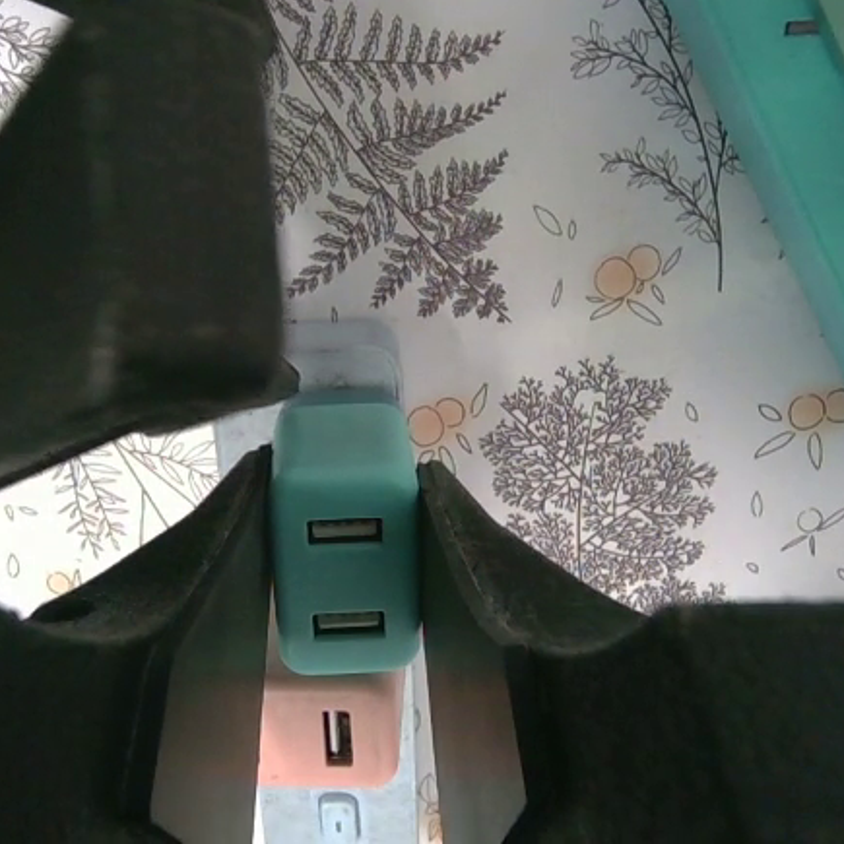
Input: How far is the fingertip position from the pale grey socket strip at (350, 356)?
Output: 1.3 in
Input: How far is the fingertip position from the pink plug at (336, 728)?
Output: 1.9 in
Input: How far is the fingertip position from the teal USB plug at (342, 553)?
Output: 0.9 in
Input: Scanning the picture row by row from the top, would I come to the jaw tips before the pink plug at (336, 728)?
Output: yes
